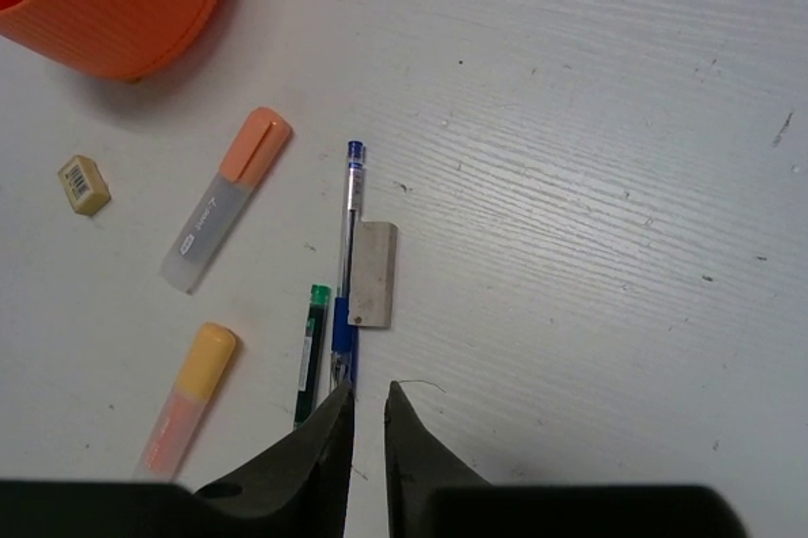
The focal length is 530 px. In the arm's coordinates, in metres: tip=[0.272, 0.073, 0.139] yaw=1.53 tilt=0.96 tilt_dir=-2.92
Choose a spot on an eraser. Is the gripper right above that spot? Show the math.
Eraser: at (375, 273)
Spot straight below the gripper: (465, 373)
Error right in the picture ≈ -0.045 m
Error up in the picture ≈ 0.051 m
Picture right, in the arm's axes = (cos(yaw), sin(yaw)) = (cos(1.53), sin(1.53)) = (0.041, 0.999)
Picture up, in the arm's axes = (-sin(yaw), cos(yaw)) = (-0.999, 0.041)
Move = error right × picture right + error up × picture up = -0.045 × (0.041, 0.999) + 0.051 × (-0.999, 0.041) = (-0.053, -0.043) m
Target = tip + move = (0.272, 0.073) + (-0.053, -0.043) = (0.219, 0.030) m
Distance to move = √((-0.053)² + (-0.043)²) = 0.068 m
Lined up (within 0.02 m)? 0.068 ≥ 0.02, so no
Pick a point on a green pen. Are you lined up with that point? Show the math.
Green pen: at (313, 341)
Spot straight below the gripper: (465, 373)
Error right in the picture ≈ -0.084 m
Error up in the picture ≈ 0.016 m
Picture right, in the arm's axes = (cos(yaw), sin(yaw)) = (cos(1.53), sin(1.53)) = (0.041, 0.999)
Picture up, in the arm's axes = (-sin(yaw), cos(yaw)) = (-0.999, 0.041)
Move = error right × picture right + error up × picture up = -0.084 × (0.041, 0.999) + 0.016 × (-0.999, 0.041) = (-0.019, -0.083) m
Target = tip + move = (0.272, 0.073) + (-0.019, -0.083) = (0.253, -0.010) m
Distance to move = √((-0.019)² + (-0.083)²) = 0.085 m
Lined up (within 0.02 m)? 0.085 ≥ 0.02, so no
